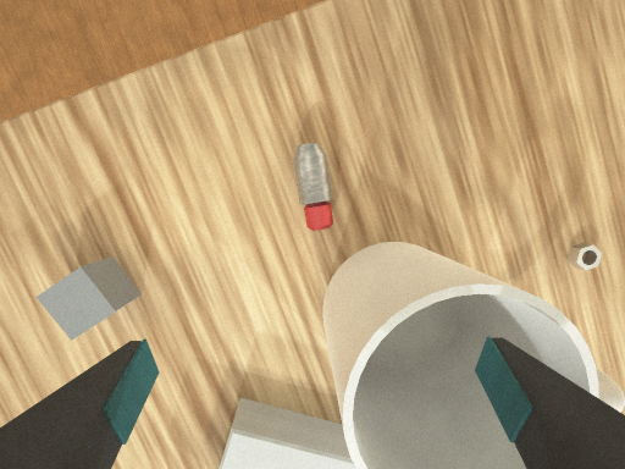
Operator: Fingertips to the nut, what's the distance? Tell me briefly.
Robot: Distance is 17.7cm.
Operator: In the wrist camera, up or down from the end effector centerline, how far is the mug? Tell me briefly.
Robot: You need 7.3cm down.
Operator: For alignment with the plug, how much vertical motion in the tool frame does the gripper need? Tell me briefly.
Robot: Should be 2.2cm up.
Operator: In the direction the gripper is pointing, how far off is the mug? Tell me briefly.
Robot: Around 5.7cm forward.
